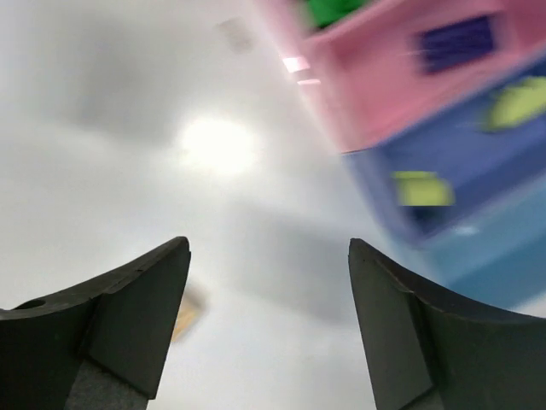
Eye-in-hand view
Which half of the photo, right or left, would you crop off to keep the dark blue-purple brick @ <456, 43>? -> left
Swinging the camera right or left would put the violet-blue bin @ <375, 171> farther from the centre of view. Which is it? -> left
